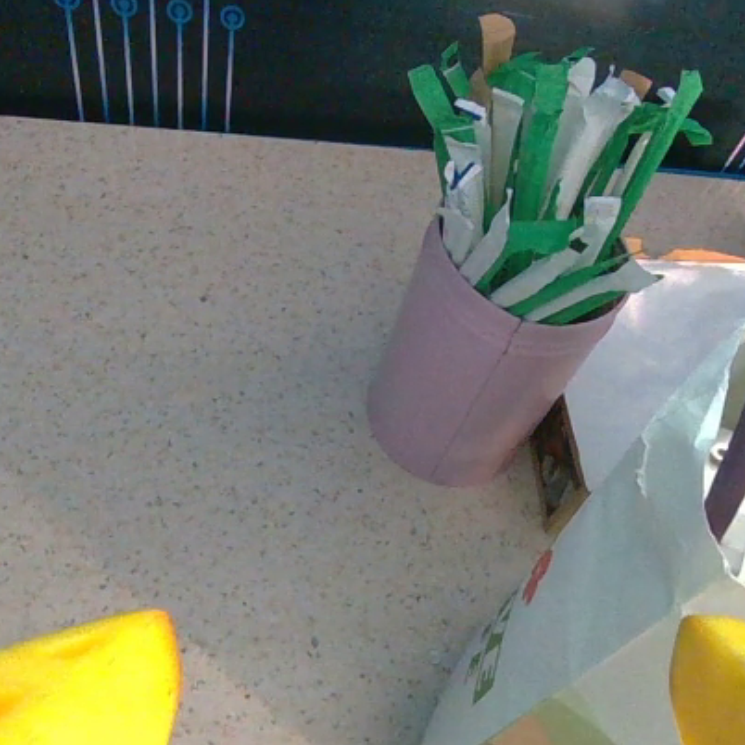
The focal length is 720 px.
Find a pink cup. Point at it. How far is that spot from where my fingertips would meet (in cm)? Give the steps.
Where the fingertips would meet: at (422, 653), depth ~ 9.3 cm
Pink cup: at (469, 378), depth ~ 35.7 cm
Ahead = object depth - fingertip depth = 35.7 - 9.3 = 26.4 cm
Right of the fingertips ~ 2.7 cm
Down from the fingertips ~ -3.9 cm
Distance = sqrt(ahead**2 + right**2 + down**2) = sqrt(26.4**2 + 2.7**2 + (-3.9)**2) = 26.8 cm
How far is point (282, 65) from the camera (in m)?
0.56
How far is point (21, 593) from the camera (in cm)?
34.7
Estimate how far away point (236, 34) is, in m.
0.53
